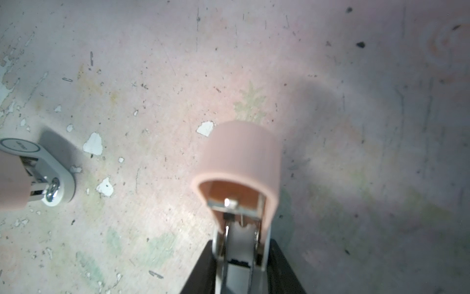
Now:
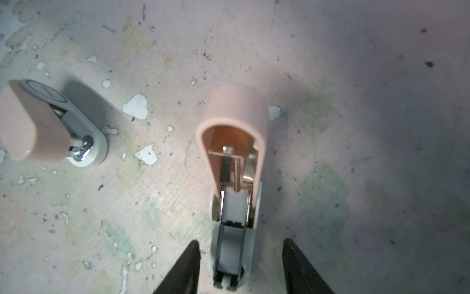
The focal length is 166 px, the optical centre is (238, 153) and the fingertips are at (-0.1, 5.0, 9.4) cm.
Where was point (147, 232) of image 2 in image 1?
[112, 261]
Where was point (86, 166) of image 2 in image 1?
[57, 205]
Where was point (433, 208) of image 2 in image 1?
[390, 207]
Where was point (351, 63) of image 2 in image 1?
[276, 62]
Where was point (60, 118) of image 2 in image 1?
[31, 166]
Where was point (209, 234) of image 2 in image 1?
[163, 257]
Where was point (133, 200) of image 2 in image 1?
[98, 231]
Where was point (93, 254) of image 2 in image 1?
[72, 285]
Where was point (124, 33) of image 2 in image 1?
[78, 80]
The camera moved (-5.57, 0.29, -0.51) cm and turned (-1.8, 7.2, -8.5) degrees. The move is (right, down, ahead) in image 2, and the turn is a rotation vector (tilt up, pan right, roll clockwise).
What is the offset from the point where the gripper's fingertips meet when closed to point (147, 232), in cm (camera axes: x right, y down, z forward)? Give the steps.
Same point in image 1: (112, 261)
Lens distortion: small
Corrected for the turn = (112, 261) rotated by (1.8, -7.2, 8.5) degrees = (62, 243)
Shift in x = 62 − 147 = -85 px
Pixels from centre = 62 − 238 = -176 px
Depth = (focal length × move right − pixels from centre × move ahead) ÷ shift = (166 × (-5.57) − (-176) × (-0.51)) ÷ (-85) = (-924.62 − 89.76) ÷ (-85) = -1014.38 ÷ (-85) = 11.9 cm
Right of the camera ≈ -6.6 cm
Down from the camera ≈ 5.3 cm
From the fingertips = (right, down, depth) − fingertips = (-6.6, 5.3, 11.9) − (-0.1, 5.0, 9.4) = (-6.5, 0.3, 2.5) cm
Between the fingers? no
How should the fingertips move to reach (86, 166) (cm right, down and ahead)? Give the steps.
Same point in image 1: (57, 205)
Lens distortion: small
Corrected for the turn = (57, 205) rotated by (1.8, -7.2, 8.5) degrees = (-1, 174)
Shift in x = -1 − 86 = -87 px
Pixels from centre = -1 − 238 = -239 px
Depth = (focal length × move right − pixels from centre × move ahead) ÷ shift = (166 × (-5.57) − (-239) × (-0.51)) ÷ (-87) = (-924.62 − 121.89) ÷ (-87) = -1046.51 ÷ (-87) = 12.0 cm
Right of the camera ≈ -11.1 cm
Down from the camera ≈ 0.8 cm
From the fingertips = (right, down, depth) − fingertips = (-11.1, 0.8, 12.0) − (-0.1, 5.0, 9.4) = (-11.0, -4.2, 2.6) cm
Between the fingers? no
